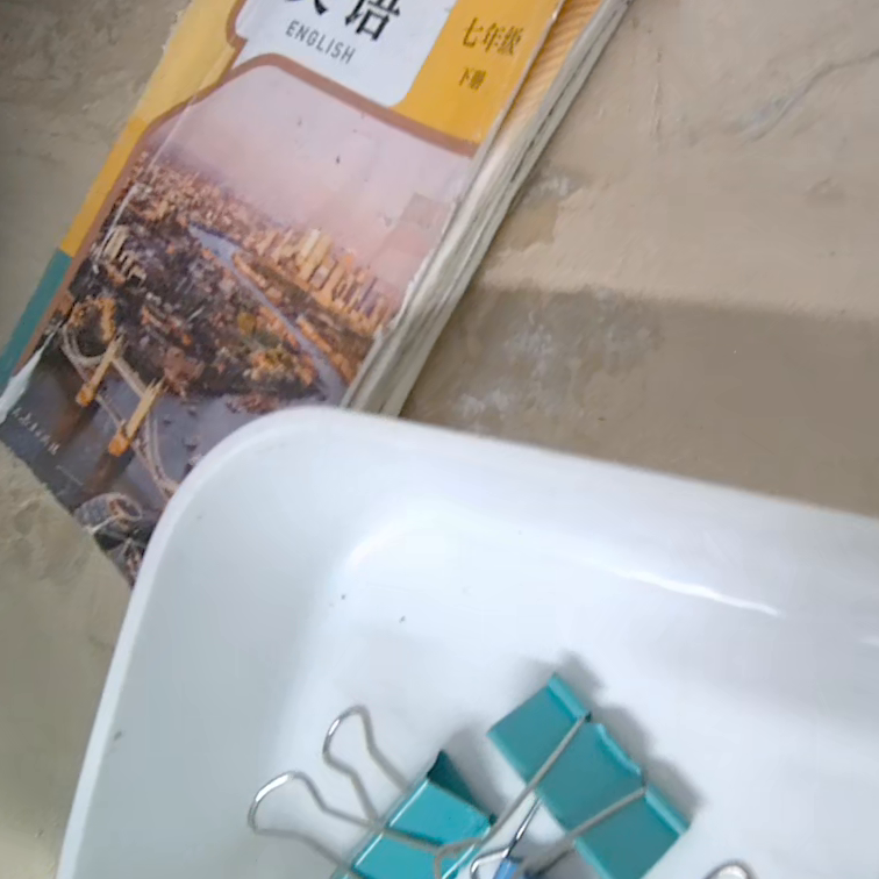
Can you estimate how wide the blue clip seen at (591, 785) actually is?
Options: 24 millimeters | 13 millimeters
24 millimeters
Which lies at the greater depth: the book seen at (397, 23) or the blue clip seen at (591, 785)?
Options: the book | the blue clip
the book
